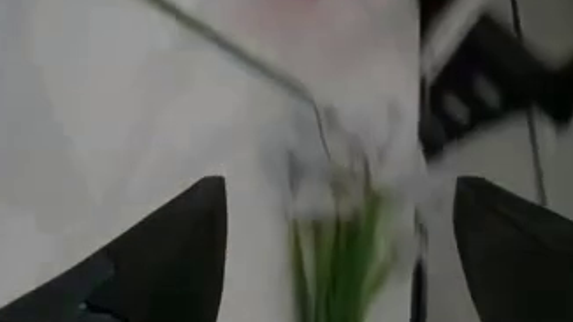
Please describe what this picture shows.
The blurry picture shows two dark gripper fingers on either side of green, stem-like shapes with a whitish upper part, against a pale background with a black object at the upper right.
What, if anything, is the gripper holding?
Nothing appears to be held.
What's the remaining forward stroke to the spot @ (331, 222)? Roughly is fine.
Roughly 21 cm.
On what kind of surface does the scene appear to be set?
The scene appears to be set on a pale, whitish surface.
